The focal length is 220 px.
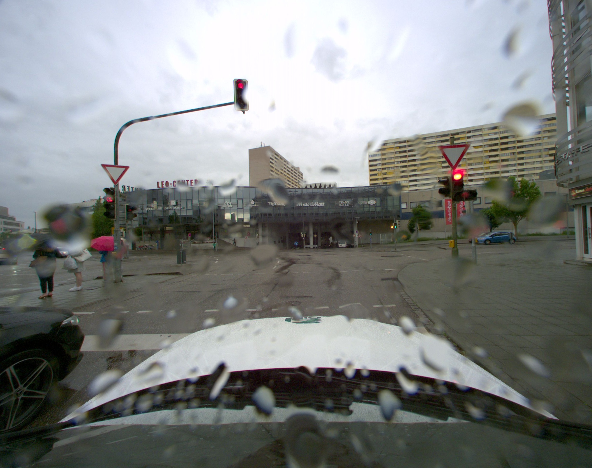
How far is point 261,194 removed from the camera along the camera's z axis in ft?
146

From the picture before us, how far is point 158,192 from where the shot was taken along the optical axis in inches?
344

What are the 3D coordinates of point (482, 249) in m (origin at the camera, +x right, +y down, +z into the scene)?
(15.21, 1.39, 18.50)

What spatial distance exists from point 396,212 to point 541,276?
4140 cm

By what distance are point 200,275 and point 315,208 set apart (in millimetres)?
39395

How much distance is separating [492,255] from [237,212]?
127 feet

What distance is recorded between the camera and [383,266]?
10.5m

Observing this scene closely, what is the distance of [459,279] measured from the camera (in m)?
6.73

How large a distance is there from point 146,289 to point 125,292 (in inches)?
21.4

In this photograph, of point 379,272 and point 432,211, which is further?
point 432,211

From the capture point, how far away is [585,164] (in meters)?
8.68

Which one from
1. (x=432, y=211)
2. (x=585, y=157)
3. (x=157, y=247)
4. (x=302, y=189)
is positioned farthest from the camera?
(x=432, y=211)

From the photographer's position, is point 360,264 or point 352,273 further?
point 360,264

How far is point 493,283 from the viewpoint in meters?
6.02

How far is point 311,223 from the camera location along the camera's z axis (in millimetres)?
50189

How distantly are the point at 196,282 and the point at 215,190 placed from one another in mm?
38475

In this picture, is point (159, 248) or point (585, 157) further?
point (159, 248)

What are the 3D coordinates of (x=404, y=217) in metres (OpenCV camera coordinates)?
(24.43, -3.59, 51.83)

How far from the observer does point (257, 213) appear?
4432 cm

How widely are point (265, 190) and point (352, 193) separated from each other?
1842cm

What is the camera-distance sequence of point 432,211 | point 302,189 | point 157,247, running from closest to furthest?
point 302,189 → point 157,247 → point 432,211

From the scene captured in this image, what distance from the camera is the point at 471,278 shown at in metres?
6.79

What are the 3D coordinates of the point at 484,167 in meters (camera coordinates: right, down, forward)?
(4.97, -1.73, 5.98)
